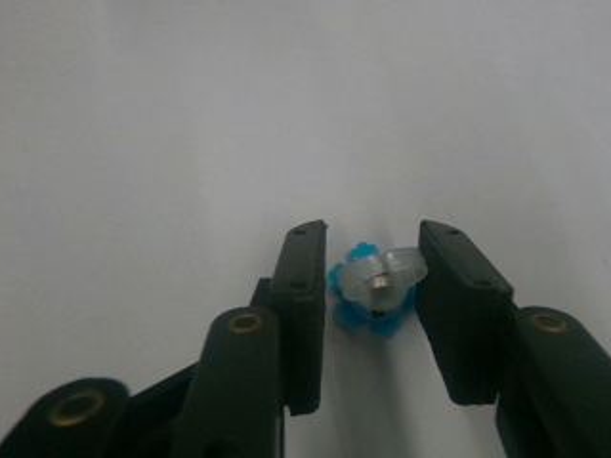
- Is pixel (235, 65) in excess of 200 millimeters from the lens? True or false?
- false
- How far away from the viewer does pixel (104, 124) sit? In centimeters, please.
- 13.5 centimeters
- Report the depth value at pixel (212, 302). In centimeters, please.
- 11.6 centimeters
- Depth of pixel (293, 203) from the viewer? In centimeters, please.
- 12.4 centimeters
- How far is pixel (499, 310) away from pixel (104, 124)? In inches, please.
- 5.0 inches
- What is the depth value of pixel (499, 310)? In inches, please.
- 2.7 inches
